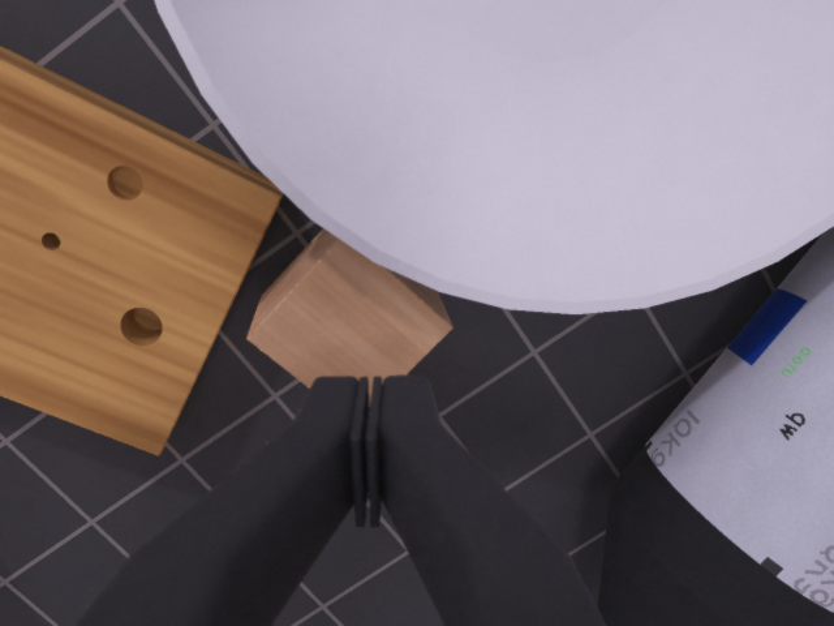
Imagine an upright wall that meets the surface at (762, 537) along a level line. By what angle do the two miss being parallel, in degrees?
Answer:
58 deg.
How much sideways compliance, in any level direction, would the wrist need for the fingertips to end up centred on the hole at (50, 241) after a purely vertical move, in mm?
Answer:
83 mm.
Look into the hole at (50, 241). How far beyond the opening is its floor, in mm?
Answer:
9 mm.
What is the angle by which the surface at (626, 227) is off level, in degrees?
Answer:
48 deg.
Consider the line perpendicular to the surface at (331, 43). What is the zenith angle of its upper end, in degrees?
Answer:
38 deg.
